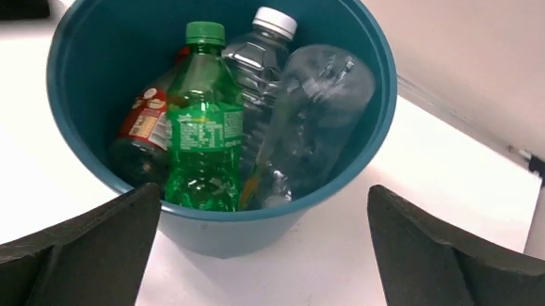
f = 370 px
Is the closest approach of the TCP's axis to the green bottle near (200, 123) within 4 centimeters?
no

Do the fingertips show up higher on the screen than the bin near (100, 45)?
No.

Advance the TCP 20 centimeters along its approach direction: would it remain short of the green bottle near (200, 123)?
no

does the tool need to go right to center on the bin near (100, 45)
no

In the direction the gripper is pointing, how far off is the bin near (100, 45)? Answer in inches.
It's 6.2 inches.

